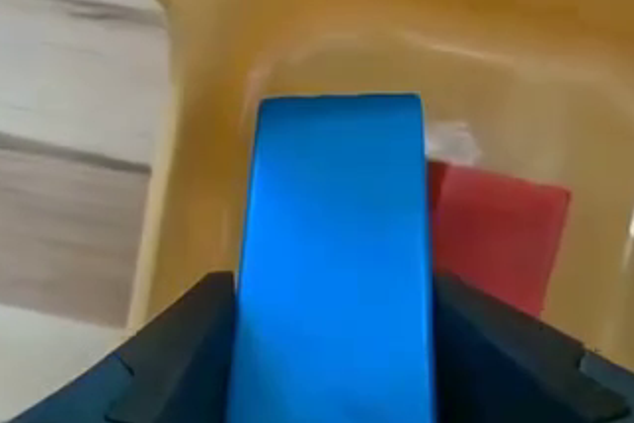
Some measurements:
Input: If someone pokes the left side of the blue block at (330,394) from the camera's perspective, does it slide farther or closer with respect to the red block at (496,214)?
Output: closer
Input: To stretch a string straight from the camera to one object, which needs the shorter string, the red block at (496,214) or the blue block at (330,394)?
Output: the blue block
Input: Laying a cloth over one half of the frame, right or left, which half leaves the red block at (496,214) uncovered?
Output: left
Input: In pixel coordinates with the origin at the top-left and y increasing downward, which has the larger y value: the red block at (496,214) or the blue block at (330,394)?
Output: the blue block
